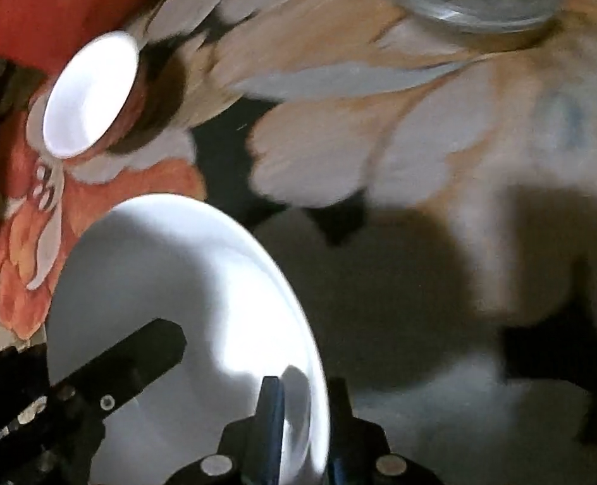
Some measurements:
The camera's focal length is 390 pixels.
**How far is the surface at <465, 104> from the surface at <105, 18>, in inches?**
The surface at <465, 104> and the surface at <105, 18> are 13.9 inches apart.

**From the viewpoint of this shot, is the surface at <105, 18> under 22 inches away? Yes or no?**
yes

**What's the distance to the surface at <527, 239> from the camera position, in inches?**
Looking through the camera, the surface at <527, 239> is about 8.4 inches away.

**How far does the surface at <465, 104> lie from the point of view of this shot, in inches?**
Relative to the camera, the surface at <465, 104> sits at a depth of 9.3 inches.

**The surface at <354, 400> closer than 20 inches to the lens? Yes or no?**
yes

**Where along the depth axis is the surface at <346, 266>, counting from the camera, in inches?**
The surface at <346, 266> sits 9.6 inches from the camera.

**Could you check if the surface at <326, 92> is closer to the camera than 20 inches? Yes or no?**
yes

